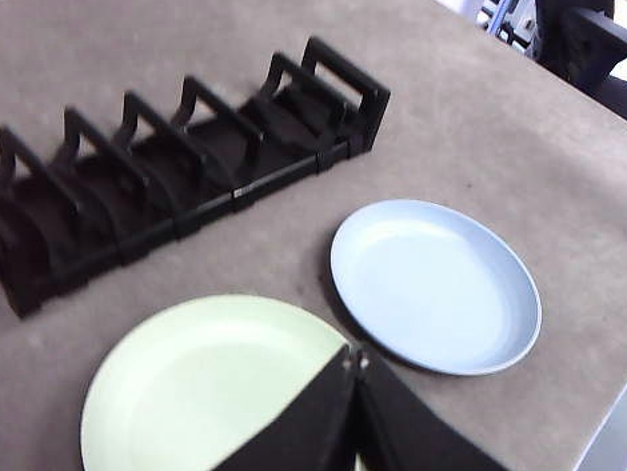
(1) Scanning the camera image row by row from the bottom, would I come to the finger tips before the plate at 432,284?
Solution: yes
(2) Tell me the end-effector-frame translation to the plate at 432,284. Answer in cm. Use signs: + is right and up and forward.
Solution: 7.2, -16.4, 40.2
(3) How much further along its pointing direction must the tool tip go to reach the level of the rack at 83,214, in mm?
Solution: 293
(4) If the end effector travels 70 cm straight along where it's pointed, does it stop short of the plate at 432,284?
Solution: no
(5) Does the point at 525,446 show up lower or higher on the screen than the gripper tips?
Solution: lower
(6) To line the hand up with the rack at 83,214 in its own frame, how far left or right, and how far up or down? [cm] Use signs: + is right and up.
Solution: -19.2, -5.9
